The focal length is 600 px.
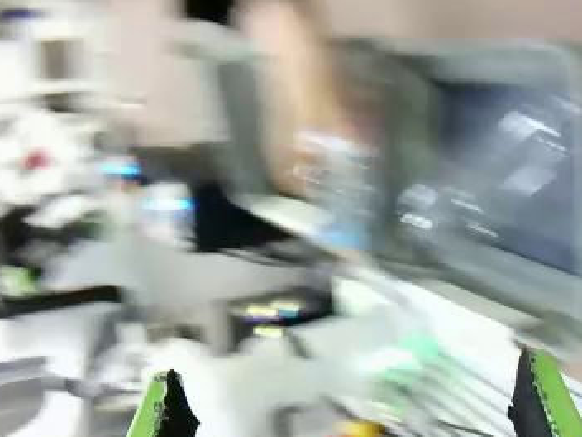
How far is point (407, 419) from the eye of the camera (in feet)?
3.127

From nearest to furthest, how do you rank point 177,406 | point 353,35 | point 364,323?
point 177,406 → point 353,35 → point 364,323

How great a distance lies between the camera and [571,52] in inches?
13.40

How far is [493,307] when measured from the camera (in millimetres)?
482

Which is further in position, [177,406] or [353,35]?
[353,35]

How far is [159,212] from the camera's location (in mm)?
1998

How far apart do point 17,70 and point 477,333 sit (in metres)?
5.353

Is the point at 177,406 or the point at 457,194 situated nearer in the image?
the point at 177,406

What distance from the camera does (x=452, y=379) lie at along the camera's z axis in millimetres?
860

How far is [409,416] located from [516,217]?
544mm

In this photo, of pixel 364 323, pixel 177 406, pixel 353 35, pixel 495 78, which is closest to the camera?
pixel 177 406

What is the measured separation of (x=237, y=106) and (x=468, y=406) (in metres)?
0.559

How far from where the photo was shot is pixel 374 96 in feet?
1.877

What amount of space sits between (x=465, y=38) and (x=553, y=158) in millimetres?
157

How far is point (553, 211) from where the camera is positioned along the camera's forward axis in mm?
477

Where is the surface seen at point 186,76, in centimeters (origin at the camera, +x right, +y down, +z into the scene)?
(-41.1, -54.7, 226.7)

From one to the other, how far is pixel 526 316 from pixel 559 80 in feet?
0.644

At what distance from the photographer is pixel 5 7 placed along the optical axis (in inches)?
187.16

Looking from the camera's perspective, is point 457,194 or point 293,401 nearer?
point 457,194

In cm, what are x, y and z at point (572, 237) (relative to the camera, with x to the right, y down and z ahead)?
(23.5, 1.5, 46.4)

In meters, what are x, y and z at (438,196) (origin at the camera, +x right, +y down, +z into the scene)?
(0.149, -0.023, 0.595)

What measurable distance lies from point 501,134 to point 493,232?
0.310 ft

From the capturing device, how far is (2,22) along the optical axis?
4.774 m
